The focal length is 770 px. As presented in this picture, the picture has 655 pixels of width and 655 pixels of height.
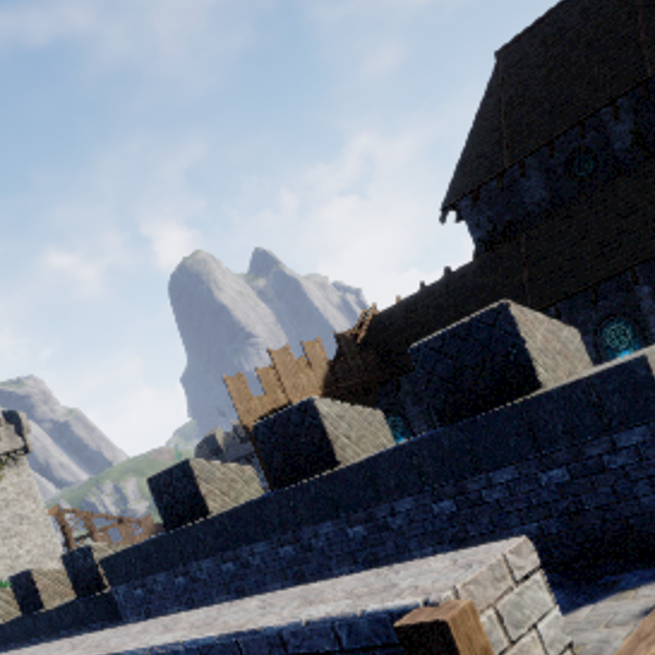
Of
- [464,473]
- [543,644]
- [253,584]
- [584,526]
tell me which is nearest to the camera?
[543,644]

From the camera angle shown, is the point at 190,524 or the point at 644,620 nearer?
the point at 644,620

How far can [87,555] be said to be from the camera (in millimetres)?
14326

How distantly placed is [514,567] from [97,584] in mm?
12074

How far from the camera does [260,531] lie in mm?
9995

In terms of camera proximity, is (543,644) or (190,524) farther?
(190,524)

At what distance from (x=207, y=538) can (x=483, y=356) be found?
504 cm

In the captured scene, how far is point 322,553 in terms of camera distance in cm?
929

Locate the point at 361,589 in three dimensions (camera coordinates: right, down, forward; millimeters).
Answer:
(215, 1677, 4692)

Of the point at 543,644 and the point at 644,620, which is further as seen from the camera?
the point at 644,620

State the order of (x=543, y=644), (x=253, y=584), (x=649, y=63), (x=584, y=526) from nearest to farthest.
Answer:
(x=543, y=644) → (x=584, y=526) → (x=253, y=584) → (x=649, y=63)

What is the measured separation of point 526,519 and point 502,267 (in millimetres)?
25652

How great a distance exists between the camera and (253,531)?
10.1 m

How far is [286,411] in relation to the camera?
33.6 ft

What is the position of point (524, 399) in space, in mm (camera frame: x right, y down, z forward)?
(1839, 725, 7302)

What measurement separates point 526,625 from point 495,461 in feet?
11.5

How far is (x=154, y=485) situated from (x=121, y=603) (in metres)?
2.27

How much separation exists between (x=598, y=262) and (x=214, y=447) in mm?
42087

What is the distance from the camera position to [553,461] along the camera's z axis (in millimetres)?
7179

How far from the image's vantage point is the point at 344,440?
32.8 ft

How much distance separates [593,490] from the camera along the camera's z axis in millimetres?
6953

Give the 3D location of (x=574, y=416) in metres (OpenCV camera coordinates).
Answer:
(2.22, 0.85, 6.99)

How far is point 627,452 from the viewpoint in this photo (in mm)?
6727
